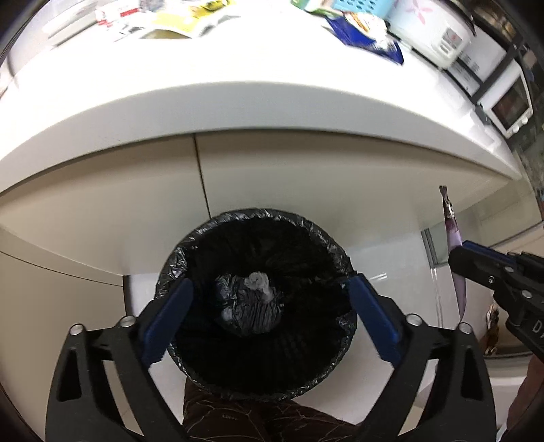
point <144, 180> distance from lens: 18.0 cm.
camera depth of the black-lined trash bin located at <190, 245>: 26.1 cm.
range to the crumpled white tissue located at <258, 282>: 49.4 cm.
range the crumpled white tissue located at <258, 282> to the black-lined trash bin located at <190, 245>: 26.9 cm.
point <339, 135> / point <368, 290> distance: 14.0 cm.
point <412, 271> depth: 104.1 cm.
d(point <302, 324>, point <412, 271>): 105.7 cm.
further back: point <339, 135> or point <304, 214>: Point <304, 214>.
